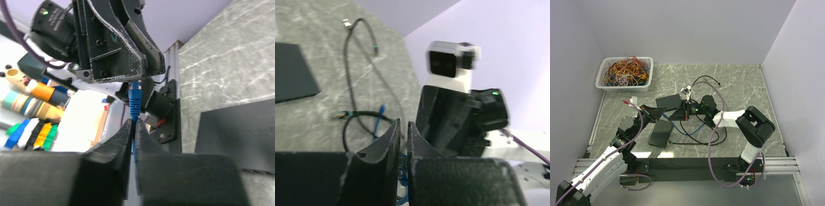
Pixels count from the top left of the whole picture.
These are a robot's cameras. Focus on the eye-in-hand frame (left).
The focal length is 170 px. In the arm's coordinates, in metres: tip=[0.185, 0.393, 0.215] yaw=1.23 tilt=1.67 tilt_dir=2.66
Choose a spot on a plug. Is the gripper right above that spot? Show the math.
Plug: at (134, 96)
Spot straight below the gripper: (258, 183)
Error right in the picture ≈ 0.019 m (measured parallel to the ground, though from here the point appears left of the landing spot)
Error up in the picture ≈ 0.008 m
Picture right, in the arm's axes = (cos(yaw), sin(yaw)) = (cos(1.23), sin(1.23)) = (0.334, 0.942)
Picture up, in the arm's axes = (-sin(yaw), cos(yaw)) = (-0.942, 0.334)
Move = error right × picture right + error up × picture up = 0.019 × (0.334, 0.942) + 0.008 × (-0.942, 0.334) = (-0.001, 0.021) m
New position = tip + move = (0.185, 0.393) + (-0.001, 0.021) = (0.184, 0.414) m
Length of the move = √((-0.001)² + 0.021²) = 0.021 m
Lined up (within 0.02 m)? 0.021 ≥ 0.02, so no
